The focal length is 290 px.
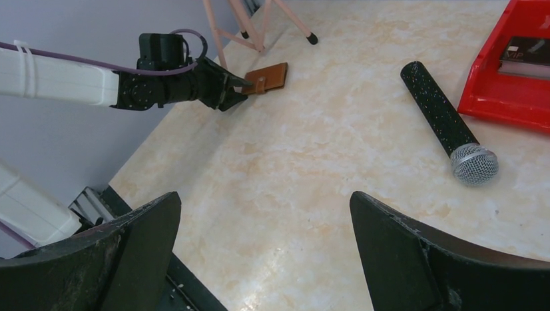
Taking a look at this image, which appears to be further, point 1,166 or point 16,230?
point 16,230

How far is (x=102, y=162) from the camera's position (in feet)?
2.465

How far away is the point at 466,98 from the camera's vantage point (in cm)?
39.8

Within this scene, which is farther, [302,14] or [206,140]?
[302,14]

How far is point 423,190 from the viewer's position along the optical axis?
40.2cm

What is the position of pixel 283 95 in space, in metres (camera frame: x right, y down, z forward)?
(0.019, -0.129, 0.622)

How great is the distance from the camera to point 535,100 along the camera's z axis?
0.402 metres

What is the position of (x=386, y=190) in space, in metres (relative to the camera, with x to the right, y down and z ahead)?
(0.164, 0.051, 0.424)

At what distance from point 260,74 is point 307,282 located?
45.8cm

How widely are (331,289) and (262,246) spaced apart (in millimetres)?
126

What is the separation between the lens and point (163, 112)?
810mm

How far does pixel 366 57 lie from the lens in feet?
1.917

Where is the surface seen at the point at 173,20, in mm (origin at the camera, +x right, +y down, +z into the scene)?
(-272, -363, 767)

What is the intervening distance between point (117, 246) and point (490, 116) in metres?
0.463

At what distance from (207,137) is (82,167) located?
0.349 metres

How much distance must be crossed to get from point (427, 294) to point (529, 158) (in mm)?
410

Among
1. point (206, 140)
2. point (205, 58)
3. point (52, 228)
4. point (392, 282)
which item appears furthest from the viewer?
point (206, 140)

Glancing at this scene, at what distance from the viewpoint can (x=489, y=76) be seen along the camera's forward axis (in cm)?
43.5

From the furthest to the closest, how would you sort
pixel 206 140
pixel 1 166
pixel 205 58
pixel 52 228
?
pixel 206 140 > pixel 205 58 > pixel 52 228 > pixel 1 166

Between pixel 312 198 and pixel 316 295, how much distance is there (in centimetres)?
14.3

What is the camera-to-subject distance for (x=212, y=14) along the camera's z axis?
22.55 inches

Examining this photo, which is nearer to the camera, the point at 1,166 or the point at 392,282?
the point at 392,282

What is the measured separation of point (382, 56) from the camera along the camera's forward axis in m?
0.569
